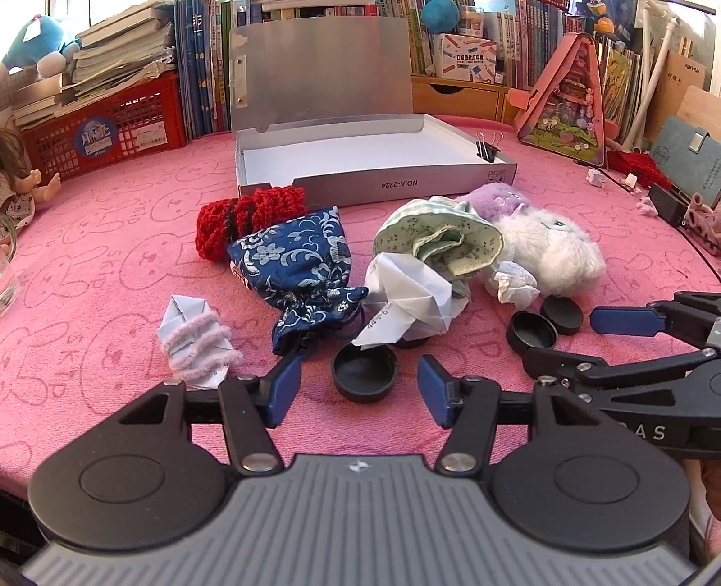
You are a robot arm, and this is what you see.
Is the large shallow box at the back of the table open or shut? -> It is open.
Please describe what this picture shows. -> A robotic gripper is positioned over a table with a pink covering, on which lie fabric items, crumpled paper, small black caps and a plush toy, with a shallow box and rows of books behind them.
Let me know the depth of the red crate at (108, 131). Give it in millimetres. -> About 446 mm from the camera.
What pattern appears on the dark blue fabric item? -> The dark blue fabric has a pale floral pattern with leafy scrolls.
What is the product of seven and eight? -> Fifty-six
